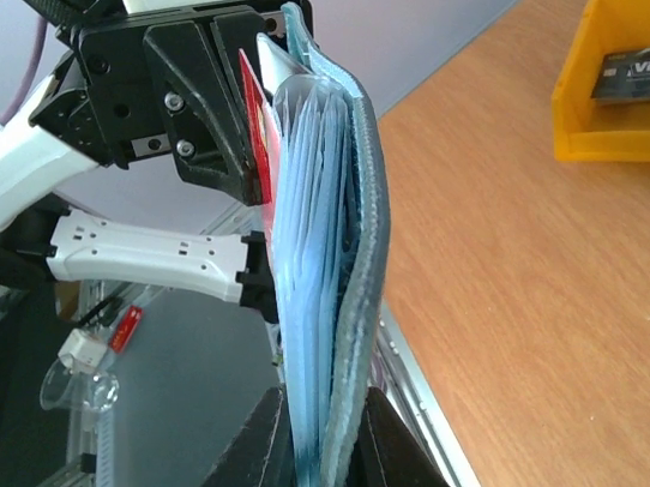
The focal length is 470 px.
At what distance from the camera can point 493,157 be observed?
0.574 m

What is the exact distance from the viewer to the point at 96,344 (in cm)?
85.7

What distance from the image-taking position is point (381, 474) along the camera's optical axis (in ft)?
0.196

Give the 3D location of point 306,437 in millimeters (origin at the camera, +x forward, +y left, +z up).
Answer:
(73, 3, -30)

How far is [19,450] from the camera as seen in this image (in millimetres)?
2520

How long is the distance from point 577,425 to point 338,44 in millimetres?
588

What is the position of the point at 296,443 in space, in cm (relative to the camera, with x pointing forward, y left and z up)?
(7.3, 0.4, -3.1)

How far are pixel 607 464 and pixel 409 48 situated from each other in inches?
24.58

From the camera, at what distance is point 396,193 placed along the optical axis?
640 mm

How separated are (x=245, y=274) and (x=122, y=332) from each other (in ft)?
1.576

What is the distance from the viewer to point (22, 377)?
2888 millimetres

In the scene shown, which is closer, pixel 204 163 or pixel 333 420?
pixel 333 420

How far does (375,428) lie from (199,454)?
24.95 inches

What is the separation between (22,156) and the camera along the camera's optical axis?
0.340 meters

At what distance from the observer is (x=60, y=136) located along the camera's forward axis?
317mm

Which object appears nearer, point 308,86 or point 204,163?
point 308,86

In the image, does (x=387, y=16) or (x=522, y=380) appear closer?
(x=522, y=380)

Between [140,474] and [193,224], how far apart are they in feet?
1.346

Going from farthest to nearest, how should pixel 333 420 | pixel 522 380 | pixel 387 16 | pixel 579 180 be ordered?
pixel 387 16, pixel 579 180, pixel 522 380, pixel 333 420

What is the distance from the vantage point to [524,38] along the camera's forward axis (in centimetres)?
63.2

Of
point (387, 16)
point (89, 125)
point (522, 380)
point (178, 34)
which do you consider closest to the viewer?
point (178, 34)

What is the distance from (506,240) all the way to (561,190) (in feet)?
0.255

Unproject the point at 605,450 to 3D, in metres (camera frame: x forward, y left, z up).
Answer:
(0.378, -0.226, -0.167)
